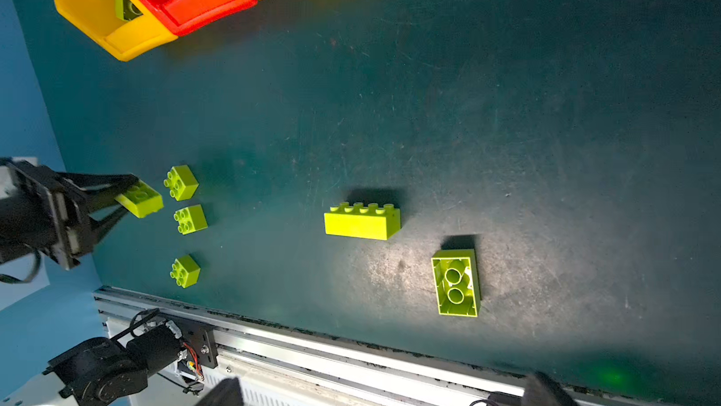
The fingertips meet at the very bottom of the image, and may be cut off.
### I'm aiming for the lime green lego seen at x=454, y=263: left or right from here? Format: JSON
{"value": "right"}

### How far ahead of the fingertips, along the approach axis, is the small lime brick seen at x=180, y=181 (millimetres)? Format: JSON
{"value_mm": 313}

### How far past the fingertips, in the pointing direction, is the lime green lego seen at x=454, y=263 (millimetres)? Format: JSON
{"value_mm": 141}

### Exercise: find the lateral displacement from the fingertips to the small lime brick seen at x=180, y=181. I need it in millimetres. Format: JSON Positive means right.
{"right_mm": -245}

